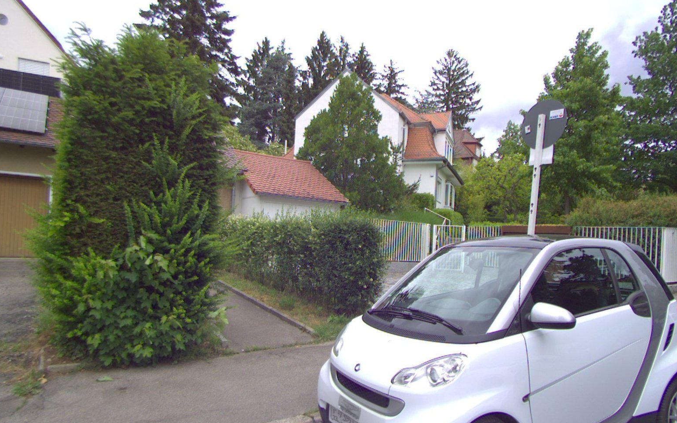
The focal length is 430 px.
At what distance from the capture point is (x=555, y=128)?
544 centimetres

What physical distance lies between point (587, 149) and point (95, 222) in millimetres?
18946

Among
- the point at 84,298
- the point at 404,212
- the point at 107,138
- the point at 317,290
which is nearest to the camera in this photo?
the point at 84,298

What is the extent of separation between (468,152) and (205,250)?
5182 centimetres

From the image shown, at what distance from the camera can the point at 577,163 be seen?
16207mm

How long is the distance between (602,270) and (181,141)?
13.6 feet

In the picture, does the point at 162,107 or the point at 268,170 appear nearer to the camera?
the point at 162,107

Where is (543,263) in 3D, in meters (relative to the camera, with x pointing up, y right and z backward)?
(-0.33, 1.33, -2.84)

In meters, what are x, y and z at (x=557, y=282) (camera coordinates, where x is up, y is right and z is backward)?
(-0.56, 1.77, -3.55)

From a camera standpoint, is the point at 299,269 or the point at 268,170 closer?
the point at 299,269

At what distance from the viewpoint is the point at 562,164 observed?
17169 mm

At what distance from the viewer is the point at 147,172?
456 cm

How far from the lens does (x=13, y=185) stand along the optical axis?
11.2 metres

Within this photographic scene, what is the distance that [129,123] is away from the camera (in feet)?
14.9

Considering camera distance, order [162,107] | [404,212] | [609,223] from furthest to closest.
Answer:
[404,212] → [609,223] → [162,107]

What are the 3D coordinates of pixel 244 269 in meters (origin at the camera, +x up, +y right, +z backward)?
(-1.32, -2.25, -10.07)

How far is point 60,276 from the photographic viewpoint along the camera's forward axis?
13.8ft

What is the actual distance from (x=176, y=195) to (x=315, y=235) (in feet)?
10.0

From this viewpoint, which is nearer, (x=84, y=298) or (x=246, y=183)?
(x=84, y=298)

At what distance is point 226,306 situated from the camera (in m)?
7.16

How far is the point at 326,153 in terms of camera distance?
16.8 meters

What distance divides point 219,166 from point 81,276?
1.94 meters

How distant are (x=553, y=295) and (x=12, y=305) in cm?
731
